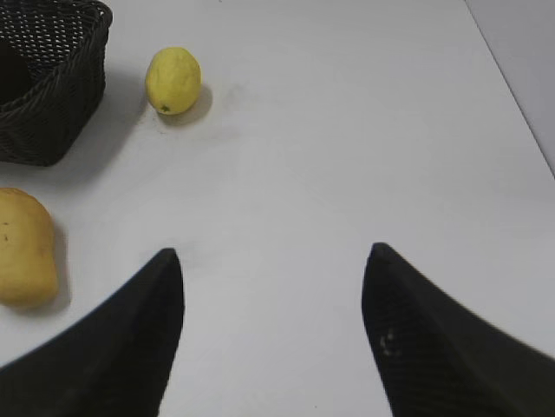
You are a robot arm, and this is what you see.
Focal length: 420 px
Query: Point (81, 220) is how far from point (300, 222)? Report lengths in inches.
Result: 7.8 in
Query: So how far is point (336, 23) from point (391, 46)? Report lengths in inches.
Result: 3.3 in
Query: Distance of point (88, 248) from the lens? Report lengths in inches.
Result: 14.6 in
